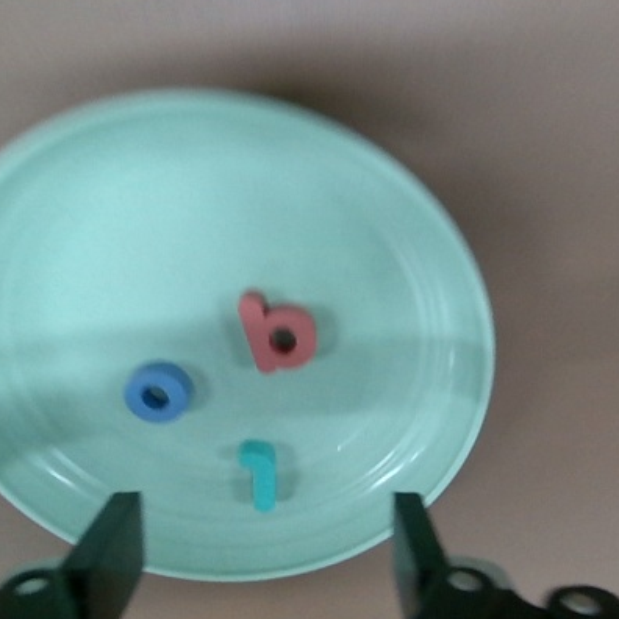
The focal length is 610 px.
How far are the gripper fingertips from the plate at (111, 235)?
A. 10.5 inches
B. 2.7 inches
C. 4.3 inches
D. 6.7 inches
C

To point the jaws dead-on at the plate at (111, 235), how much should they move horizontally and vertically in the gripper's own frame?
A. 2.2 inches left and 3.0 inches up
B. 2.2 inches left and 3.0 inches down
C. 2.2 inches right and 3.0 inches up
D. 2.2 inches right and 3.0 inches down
A

